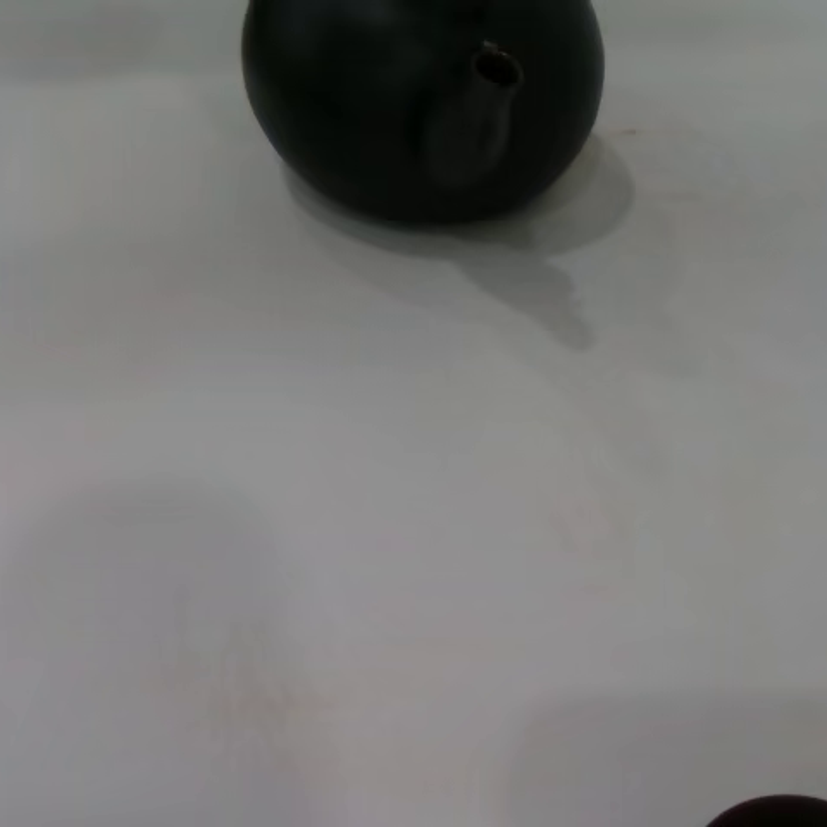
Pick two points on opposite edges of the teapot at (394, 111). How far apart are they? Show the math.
Physical size ≈ 12.3 cm
Edge pixels: (254, 111), (596, 111)
Size in pixels = 596 - 254 = 342 px
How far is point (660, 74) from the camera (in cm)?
51.5
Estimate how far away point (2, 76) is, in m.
0.455
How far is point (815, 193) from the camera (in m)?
0.441
